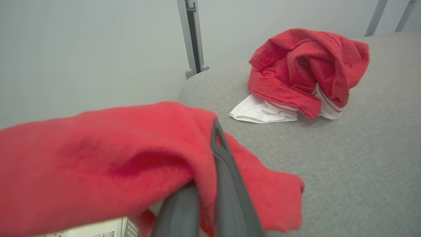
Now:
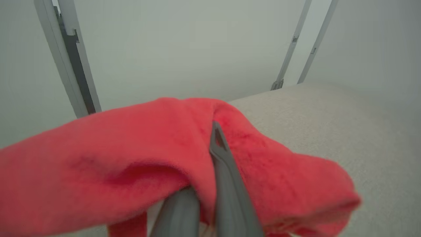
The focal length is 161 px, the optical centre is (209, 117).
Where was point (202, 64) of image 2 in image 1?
[279, 22]
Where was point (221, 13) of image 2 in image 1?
out of view
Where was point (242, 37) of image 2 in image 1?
out of view
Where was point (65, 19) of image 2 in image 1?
out of view
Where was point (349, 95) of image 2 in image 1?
out of view
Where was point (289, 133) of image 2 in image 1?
hidden
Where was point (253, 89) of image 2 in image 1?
hidden
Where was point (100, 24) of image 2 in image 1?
out of view
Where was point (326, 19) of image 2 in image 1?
out of view
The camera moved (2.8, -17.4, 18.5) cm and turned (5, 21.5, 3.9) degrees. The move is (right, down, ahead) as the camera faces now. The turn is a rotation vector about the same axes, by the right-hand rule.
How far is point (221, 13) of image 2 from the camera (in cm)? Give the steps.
Match in image 1: out of view, so can't triangulate
Depth ~ 60.4 cm
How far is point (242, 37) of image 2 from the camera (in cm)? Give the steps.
Match in image 1: out of view, so can't triangulate
Depth ~ 72.7 cm
